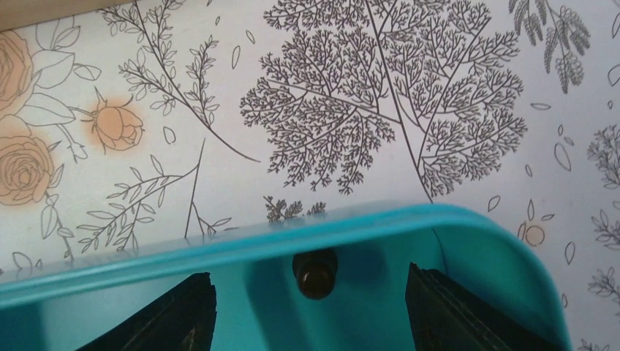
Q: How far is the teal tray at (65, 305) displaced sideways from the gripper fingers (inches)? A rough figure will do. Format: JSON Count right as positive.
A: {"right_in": -4}
